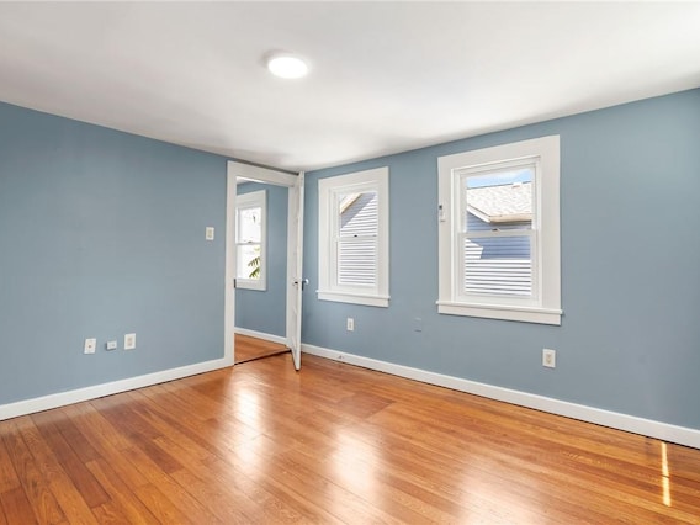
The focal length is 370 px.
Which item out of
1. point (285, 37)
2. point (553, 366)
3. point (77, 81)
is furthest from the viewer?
point (553, 366)

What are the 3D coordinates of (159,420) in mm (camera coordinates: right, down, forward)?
(-1363, 1136, 2699)

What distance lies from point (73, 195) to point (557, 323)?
392 centimetres

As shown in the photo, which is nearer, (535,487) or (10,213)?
(535,487)

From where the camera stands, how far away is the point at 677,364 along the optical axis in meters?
2.31

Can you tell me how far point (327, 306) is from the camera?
14.5 feet

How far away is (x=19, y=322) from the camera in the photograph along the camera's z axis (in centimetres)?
278

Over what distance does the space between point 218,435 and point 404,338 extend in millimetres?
1915

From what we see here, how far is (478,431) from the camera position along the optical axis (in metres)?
2.49

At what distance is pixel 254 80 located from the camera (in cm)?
228

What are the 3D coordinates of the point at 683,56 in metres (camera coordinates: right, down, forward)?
(1.78, -1.10, 1.91)

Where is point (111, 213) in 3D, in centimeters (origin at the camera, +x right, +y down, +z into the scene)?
(-203, -42, 323)

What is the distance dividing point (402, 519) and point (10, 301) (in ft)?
9.90

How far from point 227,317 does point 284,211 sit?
1.69 m

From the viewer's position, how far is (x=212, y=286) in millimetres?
3909

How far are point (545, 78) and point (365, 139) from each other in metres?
1.57

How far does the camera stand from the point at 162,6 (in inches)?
63.9

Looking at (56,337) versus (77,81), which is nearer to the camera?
(77,81)

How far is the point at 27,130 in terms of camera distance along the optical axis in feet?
9.22

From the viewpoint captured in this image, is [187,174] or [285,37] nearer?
[285,37]

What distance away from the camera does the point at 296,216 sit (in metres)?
4.46

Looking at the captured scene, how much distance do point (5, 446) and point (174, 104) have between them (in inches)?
95.6

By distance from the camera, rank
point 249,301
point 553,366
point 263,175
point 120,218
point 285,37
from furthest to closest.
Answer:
point 249,301
point 263,175
point 120,218
point 553,366
point 285,37
